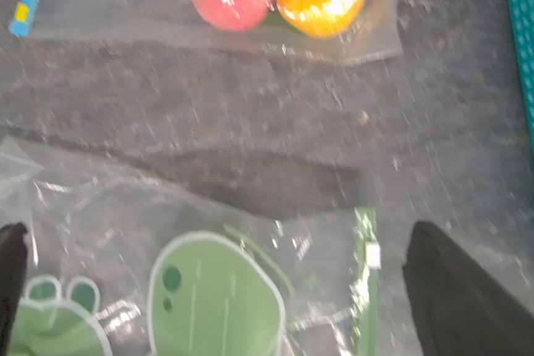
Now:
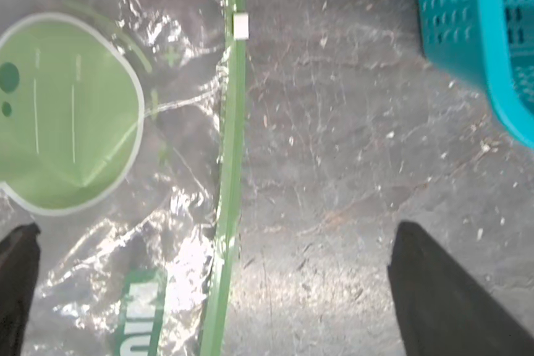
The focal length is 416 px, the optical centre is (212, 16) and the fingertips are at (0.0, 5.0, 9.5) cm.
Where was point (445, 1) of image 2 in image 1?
out of view
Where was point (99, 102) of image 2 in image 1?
[248, 318]
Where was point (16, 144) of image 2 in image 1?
[173, 338]
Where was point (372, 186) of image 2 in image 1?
out of view
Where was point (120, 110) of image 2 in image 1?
[266, 328]
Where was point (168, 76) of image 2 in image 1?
[307, 296]
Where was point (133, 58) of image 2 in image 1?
[279, 281]
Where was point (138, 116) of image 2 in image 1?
[281, 332]
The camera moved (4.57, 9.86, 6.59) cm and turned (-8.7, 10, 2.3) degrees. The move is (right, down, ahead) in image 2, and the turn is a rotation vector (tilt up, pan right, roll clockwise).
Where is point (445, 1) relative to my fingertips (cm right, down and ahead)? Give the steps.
In image 1: out of view, so can't triangulate
Depth ≈ 25.4 cm
Right of the camera = (x − centre x) × depth / focal length = (445 − 212) × 25.4 / 416 = 14.2 cm
Down from the camera = (y − centre y) × depth / focal length = (1 − 16) × 25.4 / 416 = -0.9 cm
Offset = (right, down, depth) − fingertips = (14.2, -0.9, 25.4) − (0.0, 5.0, 9.5) = (14.2, -5.9, 15.9) cm
Would the fingertips close on that exact spot? no
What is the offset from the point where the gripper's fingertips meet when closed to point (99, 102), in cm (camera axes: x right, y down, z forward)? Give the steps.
In image 1: (248, 318)
Lens distortion: small, but non-square pixels can throw off triangulation
Depth ≈ 25.6 cm
Right of the camera ≈ -7.0 cm
Down from the camera ≈ 5.0 cm
Offset = (right, down, depth) − fingertips = (-7.0, 5.0, 25.6) − (0.0, 5.0, 9.5) = (-7.0, 0.0, 16.1) cm
Would the fingertips close on that exact spot? no
